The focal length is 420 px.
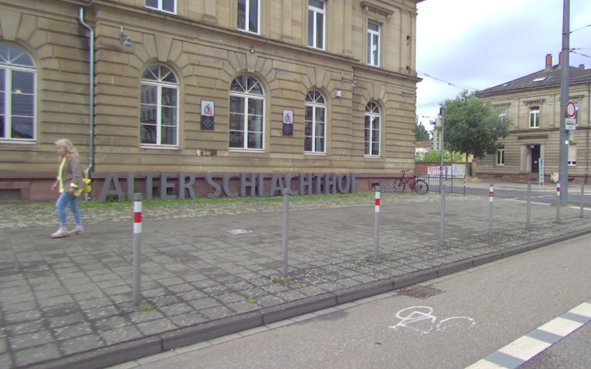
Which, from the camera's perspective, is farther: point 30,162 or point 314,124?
point 314,124

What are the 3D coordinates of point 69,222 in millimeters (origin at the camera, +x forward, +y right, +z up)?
(7772, -4020, -646)

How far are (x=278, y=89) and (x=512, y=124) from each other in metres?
34.8

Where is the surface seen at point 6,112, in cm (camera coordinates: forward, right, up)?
(1503, -996, 241)

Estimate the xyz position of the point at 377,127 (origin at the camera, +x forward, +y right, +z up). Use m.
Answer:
(21.57, 4.23, 2.80)

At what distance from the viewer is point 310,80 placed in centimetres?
1761

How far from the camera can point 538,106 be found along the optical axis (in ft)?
150

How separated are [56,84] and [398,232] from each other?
421 inches

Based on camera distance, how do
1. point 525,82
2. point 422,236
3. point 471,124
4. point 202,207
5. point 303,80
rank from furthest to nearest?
point 525,82 > point 471,124 > point 303,80 > point 202,207 > point 422,236

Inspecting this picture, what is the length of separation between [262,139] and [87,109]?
6.22 metres

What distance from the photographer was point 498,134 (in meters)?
41.8

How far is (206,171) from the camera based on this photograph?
15114 mm

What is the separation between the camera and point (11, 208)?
441 inches

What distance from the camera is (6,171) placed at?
40.0ft

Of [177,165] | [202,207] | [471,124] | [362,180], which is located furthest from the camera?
[471,124]

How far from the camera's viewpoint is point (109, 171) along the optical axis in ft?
43.6

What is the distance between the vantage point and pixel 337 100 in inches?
729

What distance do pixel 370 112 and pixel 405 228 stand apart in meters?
12.2

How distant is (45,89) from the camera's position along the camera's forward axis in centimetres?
1260

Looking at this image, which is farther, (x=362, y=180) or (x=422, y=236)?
(x=362, y=180)

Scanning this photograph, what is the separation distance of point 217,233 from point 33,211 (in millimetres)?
5503

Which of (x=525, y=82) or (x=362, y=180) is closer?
(x=362, y=180)

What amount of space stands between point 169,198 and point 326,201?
515 centimetres
